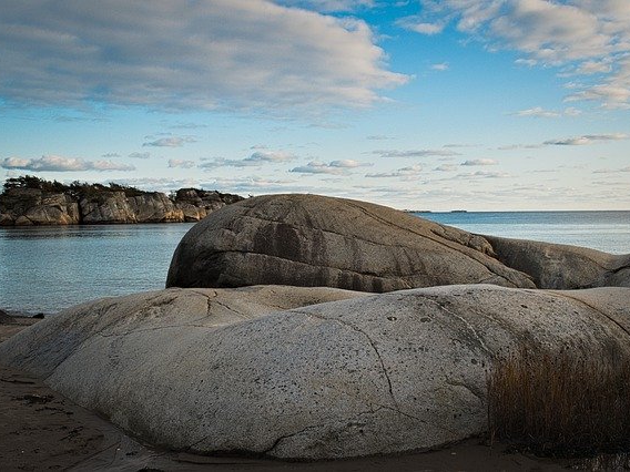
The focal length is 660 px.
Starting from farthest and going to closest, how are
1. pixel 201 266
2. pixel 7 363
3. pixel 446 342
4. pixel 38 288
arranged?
pixel 38 288 > pixel 201 266 > pixel 7 363 > pixel 446 342

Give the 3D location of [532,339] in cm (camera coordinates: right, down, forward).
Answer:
(246, 117, 741)

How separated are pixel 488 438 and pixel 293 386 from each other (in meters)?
1.97

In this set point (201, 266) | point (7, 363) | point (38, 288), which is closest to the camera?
point (7, 363)

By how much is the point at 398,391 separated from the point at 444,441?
2.10 feet

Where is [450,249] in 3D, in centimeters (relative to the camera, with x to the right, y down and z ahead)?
(332, 34, 1609)

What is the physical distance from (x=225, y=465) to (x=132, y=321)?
3967 mm

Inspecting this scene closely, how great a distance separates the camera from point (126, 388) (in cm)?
783

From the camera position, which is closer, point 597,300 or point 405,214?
point 597,300

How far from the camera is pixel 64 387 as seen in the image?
8895 millimetres

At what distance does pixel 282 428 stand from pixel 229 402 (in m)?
0.67

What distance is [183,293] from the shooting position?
1066 centimetres

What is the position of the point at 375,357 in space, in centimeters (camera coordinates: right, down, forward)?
(63, 127, 689)

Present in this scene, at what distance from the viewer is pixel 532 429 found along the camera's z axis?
6.18 metres

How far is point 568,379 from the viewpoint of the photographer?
254 inches

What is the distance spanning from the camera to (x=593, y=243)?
48.0 meters

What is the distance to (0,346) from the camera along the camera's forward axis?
1142 cm

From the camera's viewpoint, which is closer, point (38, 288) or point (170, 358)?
point (170, 358)

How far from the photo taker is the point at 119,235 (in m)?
67.6

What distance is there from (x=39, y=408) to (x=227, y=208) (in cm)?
898

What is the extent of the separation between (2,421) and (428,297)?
5118mm

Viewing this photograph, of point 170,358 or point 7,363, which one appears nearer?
point 170,358

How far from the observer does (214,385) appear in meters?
7.01
